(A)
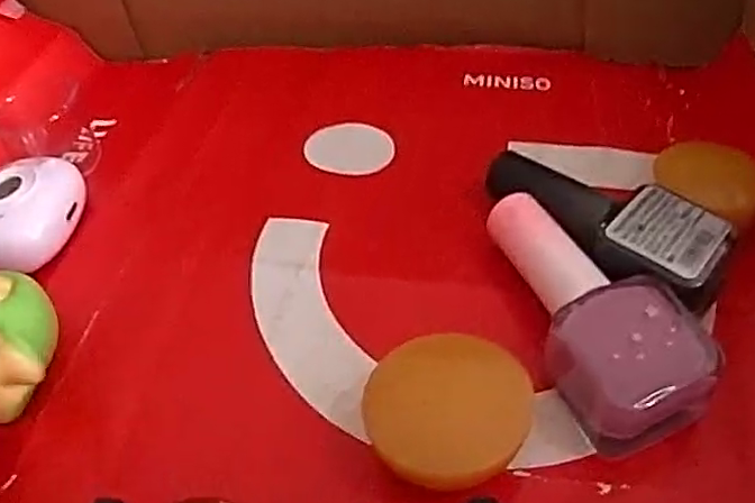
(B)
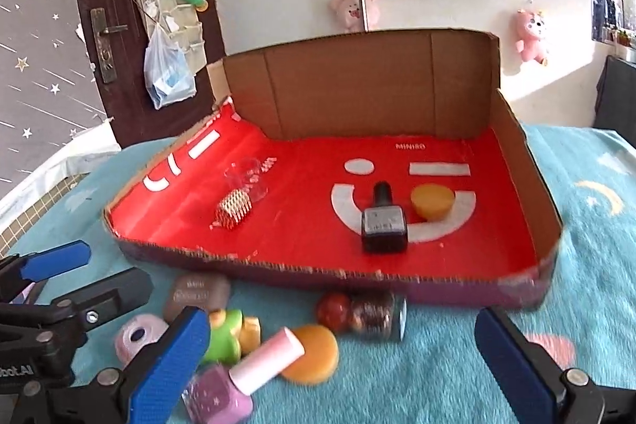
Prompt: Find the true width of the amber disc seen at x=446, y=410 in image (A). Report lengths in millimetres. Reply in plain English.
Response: 37 millimetres

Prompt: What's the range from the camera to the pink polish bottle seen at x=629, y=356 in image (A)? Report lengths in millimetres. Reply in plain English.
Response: The pink polish bottle seen at x=629, y=356 in image (A) sits about 140 millimetres away.

